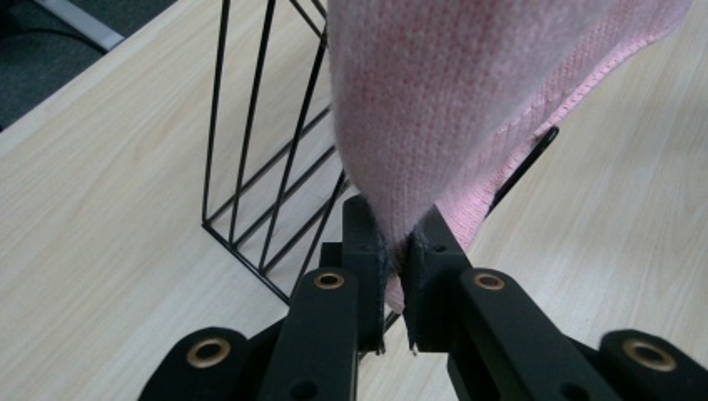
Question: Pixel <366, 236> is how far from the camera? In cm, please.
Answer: 8.8

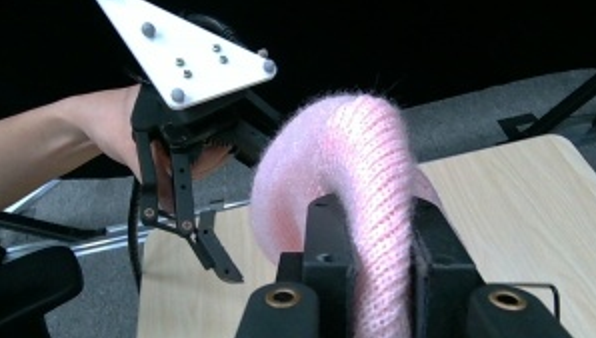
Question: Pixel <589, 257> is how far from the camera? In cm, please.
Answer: 46.6

